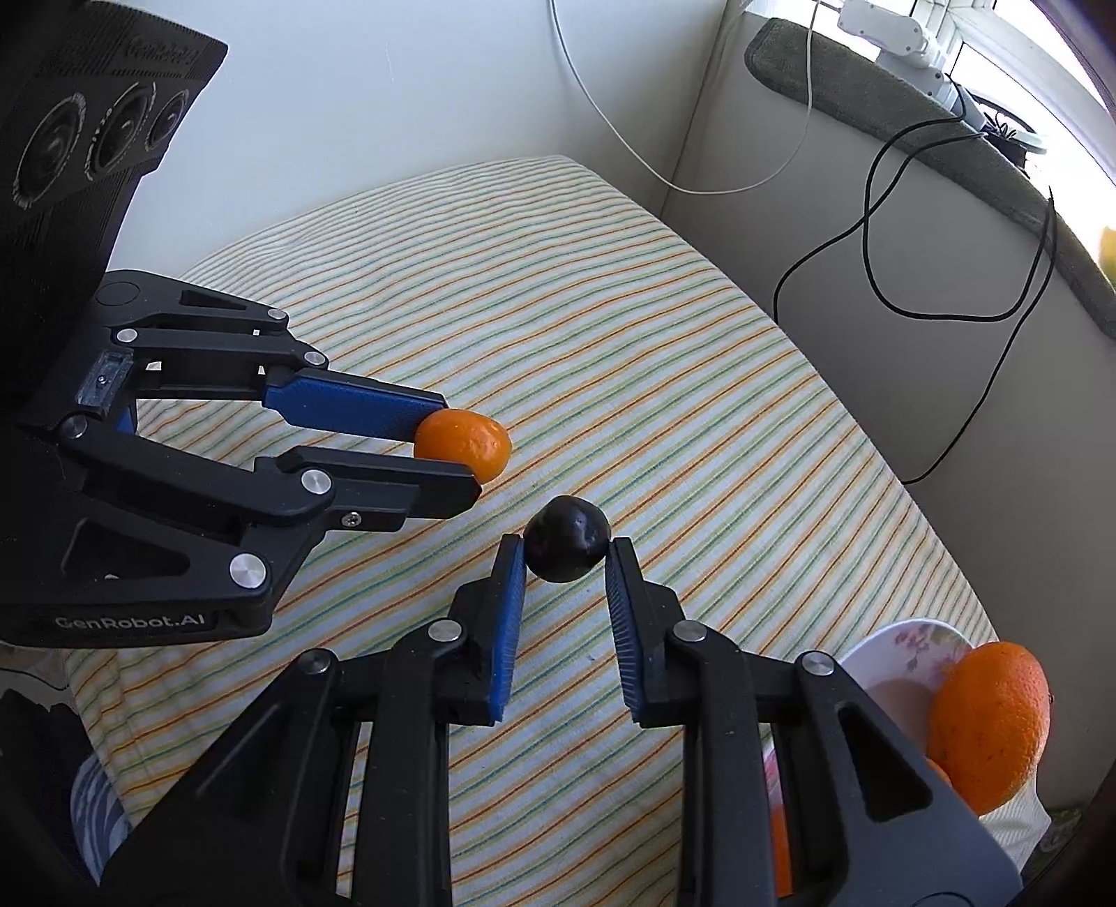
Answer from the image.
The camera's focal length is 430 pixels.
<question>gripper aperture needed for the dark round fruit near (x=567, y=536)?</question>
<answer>Around 26 mm.</answer>
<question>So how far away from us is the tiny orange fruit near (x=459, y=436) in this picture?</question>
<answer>Around 122 mm.</answer>
